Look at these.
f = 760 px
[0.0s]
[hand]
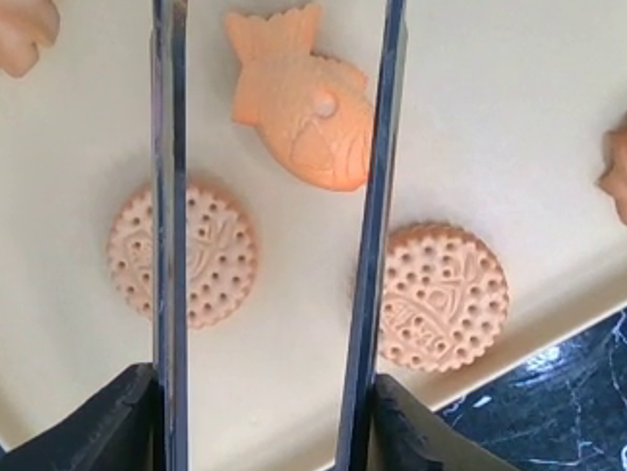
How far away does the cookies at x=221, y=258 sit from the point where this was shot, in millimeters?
237
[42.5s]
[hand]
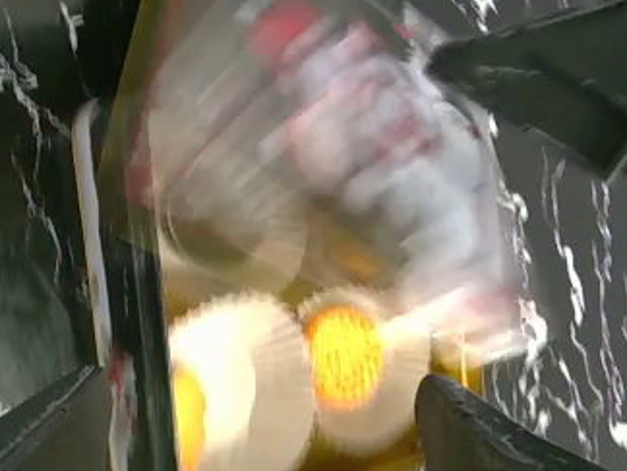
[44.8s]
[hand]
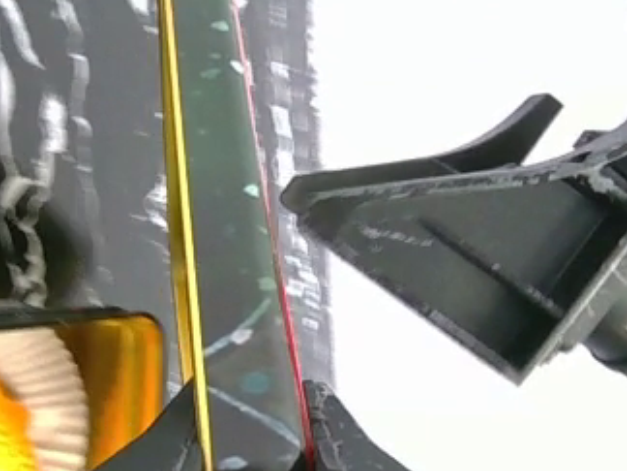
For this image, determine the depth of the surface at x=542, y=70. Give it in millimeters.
606
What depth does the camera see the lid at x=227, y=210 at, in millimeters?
131
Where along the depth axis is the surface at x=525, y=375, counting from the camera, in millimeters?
220
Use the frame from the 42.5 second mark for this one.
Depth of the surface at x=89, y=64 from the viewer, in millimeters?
295
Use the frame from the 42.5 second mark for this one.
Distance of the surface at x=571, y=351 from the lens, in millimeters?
511
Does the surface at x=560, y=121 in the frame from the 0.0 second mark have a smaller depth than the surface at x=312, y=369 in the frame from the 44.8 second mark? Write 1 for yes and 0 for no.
1
